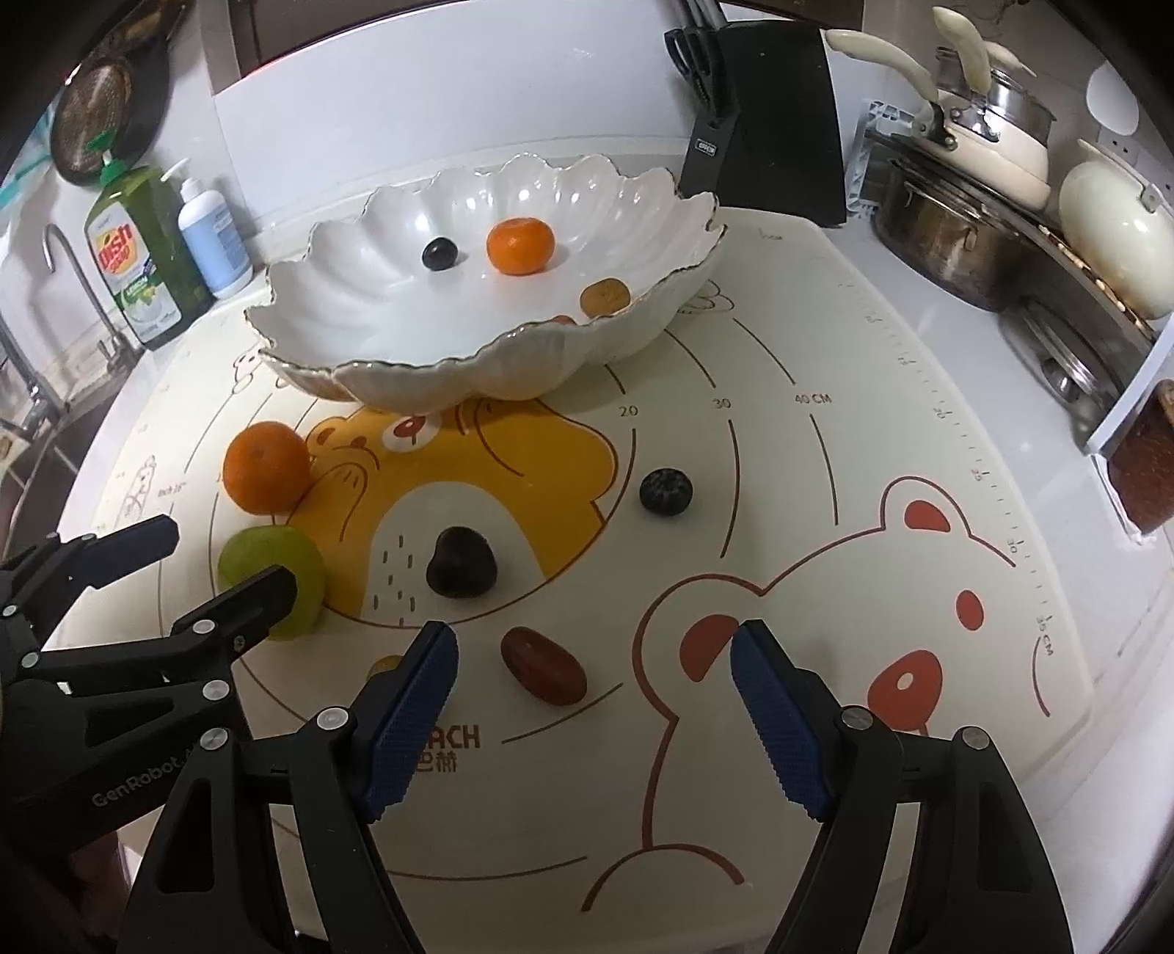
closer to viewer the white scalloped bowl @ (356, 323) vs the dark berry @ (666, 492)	dark berry
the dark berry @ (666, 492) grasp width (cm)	2.1
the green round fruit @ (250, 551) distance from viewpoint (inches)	5.2
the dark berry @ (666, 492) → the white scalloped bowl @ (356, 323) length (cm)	23.4
